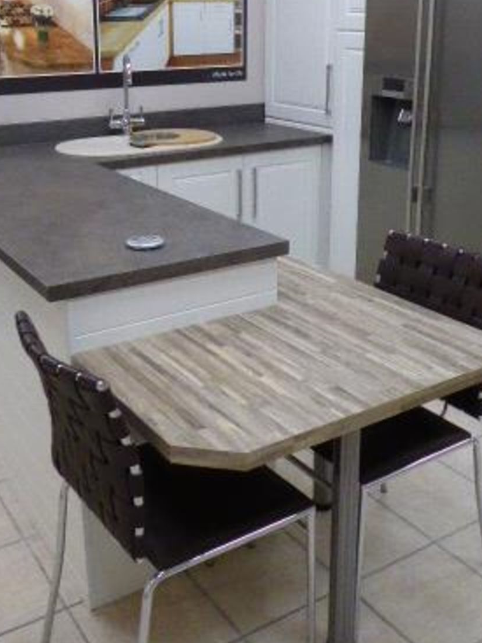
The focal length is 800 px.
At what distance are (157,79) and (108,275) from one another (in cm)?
233

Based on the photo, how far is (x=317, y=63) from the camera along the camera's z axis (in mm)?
3822

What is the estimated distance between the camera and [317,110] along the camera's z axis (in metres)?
3.89

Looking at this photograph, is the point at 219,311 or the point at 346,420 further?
the point at 219,311

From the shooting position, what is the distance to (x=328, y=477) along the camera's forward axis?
2100mm

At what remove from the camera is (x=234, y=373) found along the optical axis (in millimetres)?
1721

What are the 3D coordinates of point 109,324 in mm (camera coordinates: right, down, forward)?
(-308, 5, 1879)

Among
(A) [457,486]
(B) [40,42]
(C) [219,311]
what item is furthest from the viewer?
(B) [40,42]

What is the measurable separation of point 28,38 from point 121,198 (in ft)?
4.53

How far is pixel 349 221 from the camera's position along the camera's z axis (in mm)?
3791

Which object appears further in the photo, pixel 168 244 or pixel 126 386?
pixel 168 244

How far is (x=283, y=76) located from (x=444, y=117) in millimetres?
1328

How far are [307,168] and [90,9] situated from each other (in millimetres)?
1288

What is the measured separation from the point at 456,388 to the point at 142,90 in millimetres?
2646

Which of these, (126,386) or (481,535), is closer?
(126,386)

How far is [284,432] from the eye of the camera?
4.90ft

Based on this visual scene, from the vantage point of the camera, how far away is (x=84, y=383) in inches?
56.1

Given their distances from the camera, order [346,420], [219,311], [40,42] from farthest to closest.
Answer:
[40,42] → [219,311] → [346,420]

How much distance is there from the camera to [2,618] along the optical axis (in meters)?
2.14

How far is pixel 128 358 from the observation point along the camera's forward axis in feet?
5.96

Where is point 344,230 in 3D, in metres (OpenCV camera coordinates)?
(0.50, -0.44, 3.84)

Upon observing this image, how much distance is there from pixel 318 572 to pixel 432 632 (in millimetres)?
336

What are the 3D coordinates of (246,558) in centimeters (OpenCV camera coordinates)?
(1, 66, 235)
